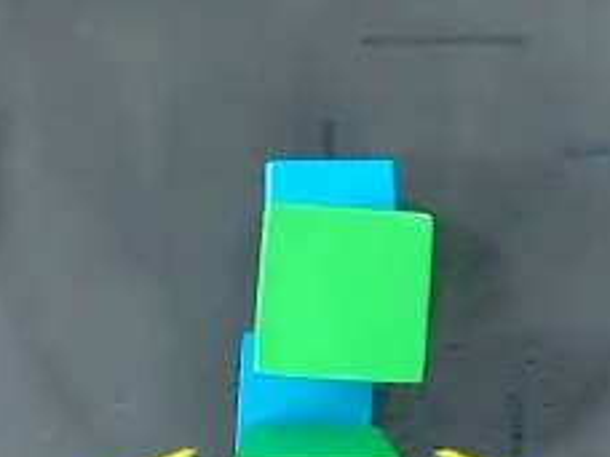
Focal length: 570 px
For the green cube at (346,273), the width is 3.0 cm.
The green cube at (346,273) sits 9.6 cm from the camera.
